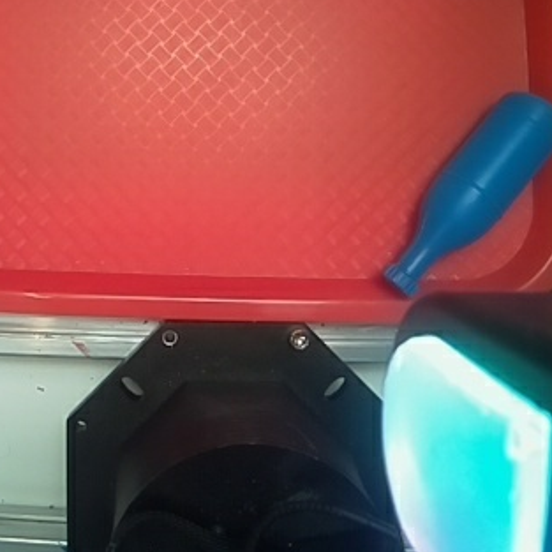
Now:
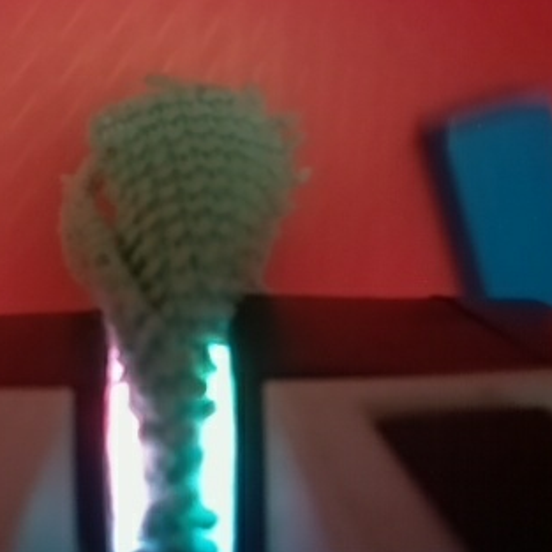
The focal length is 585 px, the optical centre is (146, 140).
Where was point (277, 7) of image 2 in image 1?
out of view
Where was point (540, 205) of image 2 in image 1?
out of view
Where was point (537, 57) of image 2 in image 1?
out of view
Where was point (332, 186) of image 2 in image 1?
out of view
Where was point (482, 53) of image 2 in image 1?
out of view
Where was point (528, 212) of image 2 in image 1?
out of view
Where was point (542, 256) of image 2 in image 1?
out of view
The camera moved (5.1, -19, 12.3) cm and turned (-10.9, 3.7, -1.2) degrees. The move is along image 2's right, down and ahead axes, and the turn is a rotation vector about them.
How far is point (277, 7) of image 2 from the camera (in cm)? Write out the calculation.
Match in image 1: out of view, so can't triangulate
Estimated depth ≈ 14.6 cm
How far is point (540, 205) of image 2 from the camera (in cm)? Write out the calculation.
Match in image 1: out of view, so can't triangulate
Estimated depth ≈ 14.0 cm
